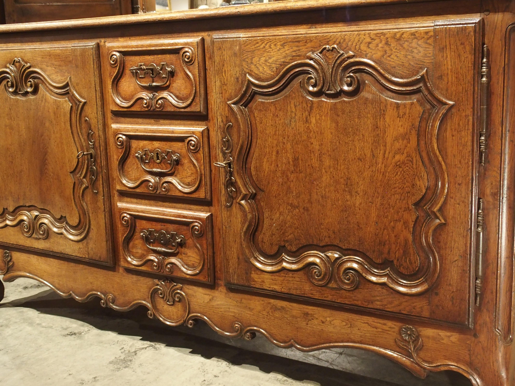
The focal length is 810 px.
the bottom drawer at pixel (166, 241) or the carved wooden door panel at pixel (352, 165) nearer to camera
the carved wooden door panel

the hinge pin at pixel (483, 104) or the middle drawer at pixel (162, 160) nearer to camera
the hinge pin

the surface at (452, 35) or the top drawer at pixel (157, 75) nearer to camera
the surface at (452, 35)

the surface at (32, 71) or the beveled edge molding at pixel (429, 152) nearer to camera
the beveled edge molding at pixel (429, 152)

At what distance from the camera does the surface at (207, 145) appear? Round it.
199cm

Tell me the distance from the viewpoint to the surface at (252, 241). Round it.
197cm

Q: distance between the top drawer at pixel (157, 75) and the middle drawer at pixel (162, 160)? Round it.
21cm

